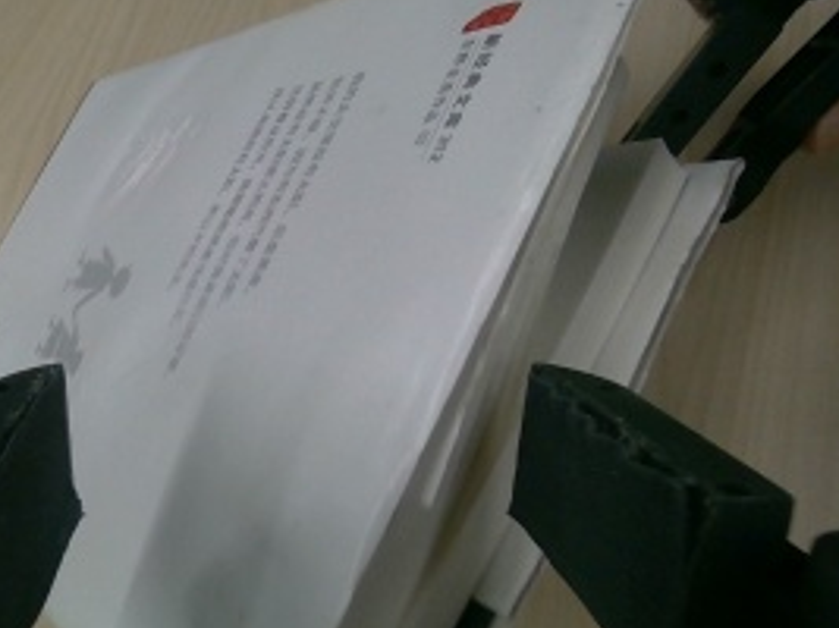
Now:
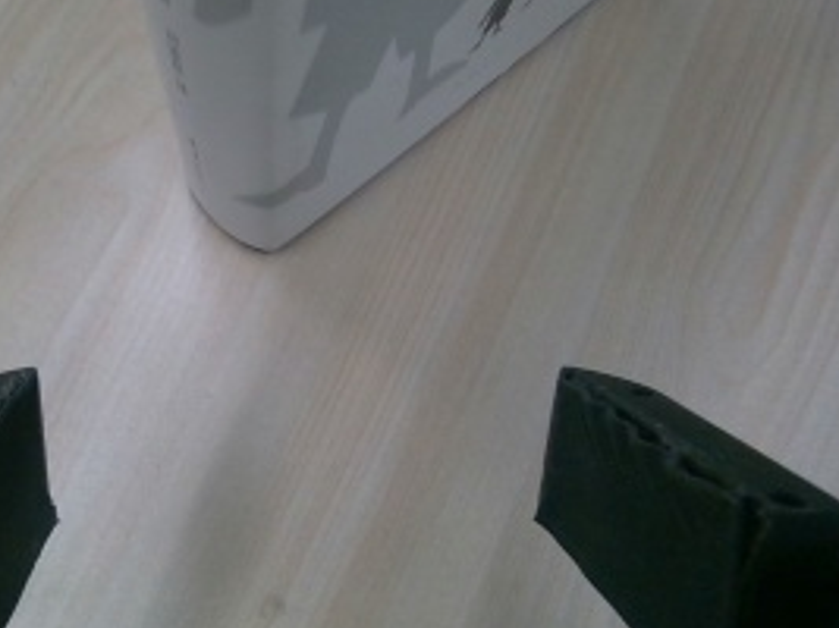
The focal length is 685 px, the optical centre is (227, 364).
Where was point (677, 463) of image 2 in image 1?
on the gripper
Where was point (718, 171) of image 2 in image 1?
hidden
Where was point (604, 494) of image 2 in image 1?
on the gripper
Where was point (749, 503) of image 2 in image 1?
on the gripper
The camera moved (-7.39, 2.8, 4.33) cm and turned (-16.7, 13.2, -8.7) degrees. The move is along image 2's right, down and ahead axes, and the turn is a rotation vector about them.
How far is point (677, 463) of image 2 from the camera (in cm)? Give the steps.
Same point in image 1: it moves with the camera, so can't triangulate
Depth by eye: about 6.1 cm
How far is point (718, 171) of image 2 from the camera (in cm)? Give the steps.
Same point in image 1: hidden, so can't triangulate
Depth by eye: about 18.4 cm
